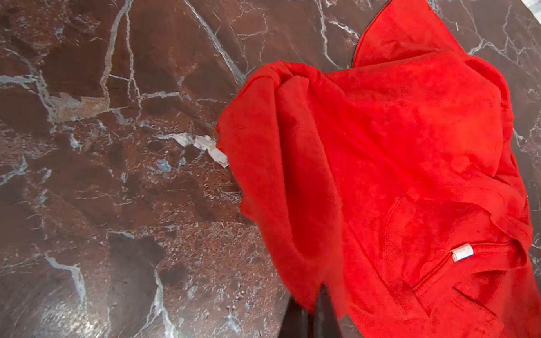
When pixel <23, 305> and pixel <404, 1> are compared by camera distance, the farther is pixel <404, 1>.
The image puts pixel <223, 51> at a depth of 23.2 cm.
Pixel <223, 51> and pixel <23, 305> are 20.7 cm apart.
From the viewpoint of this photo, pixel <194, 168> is 21.9 cm away.
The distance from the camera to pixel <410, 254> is 24.7 cm.
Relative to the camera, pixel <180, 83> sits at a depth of 22.1 cm.
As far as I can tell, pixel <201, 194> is 21.9 cm from the camera.
